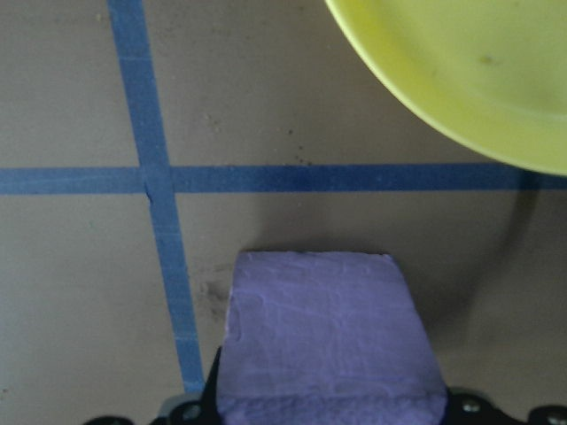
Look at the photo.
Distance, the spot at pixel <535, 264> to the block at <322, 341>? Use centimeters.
9.6 cm
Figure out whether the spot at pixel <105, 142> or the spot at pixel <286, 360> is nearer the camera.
the spot at pixel <286, 360>
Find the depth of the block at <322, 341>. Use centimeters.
11.2 cm
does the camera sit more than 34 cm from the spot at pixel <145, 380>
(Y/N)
N
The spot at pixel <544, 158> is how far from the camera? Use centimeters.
11.5 cm
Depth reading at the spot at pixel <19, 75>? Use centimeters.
12.6 cm
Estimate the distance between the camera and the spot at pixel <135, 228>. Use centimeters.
15.1 cm
